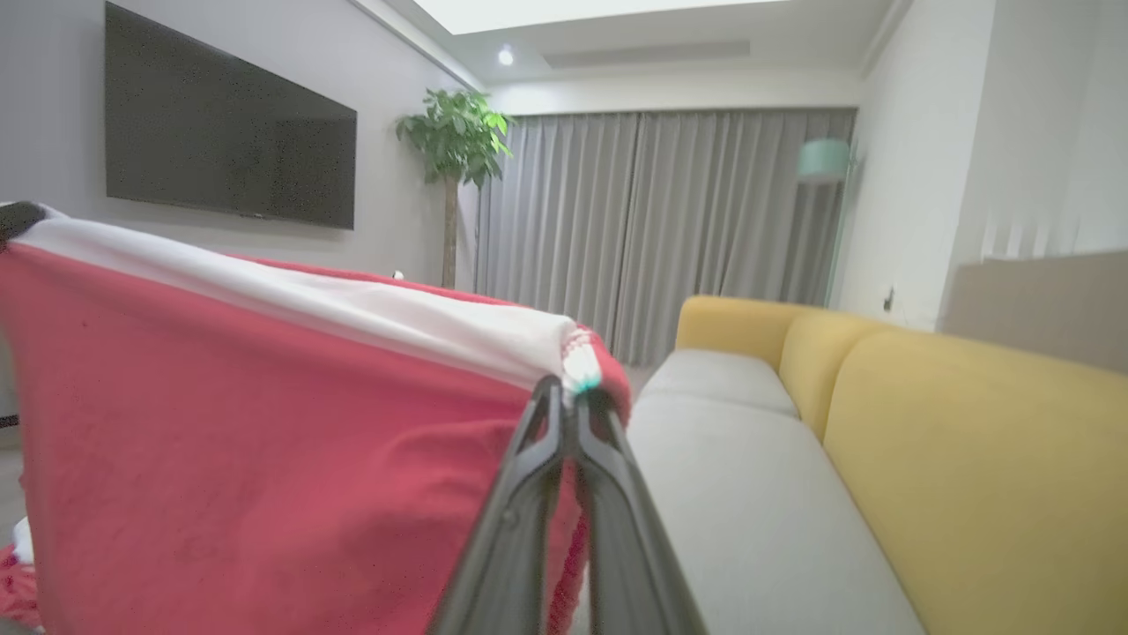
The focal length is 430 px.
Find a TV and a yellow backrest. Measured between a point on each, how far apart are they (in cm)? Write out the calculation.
TV: pixel (229, 142), depth ≈ 197.0 cm
Yellow backrest: pixel (976, 444), depth ≈ 57.0 cm
Offset in the image plane ≈ 240.4 cm
Depth offset = 197.0 - 57.0 = 140.0 cm
Total distance = sqrt(offset in the image plane^2 + depth offset^2) = sqrt(240.4^2 + 140.0^2) = 278.2 cm
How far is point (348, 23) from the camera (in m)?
2.493
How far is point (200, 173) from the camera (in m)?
1.887
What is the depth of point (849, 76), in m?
2.979
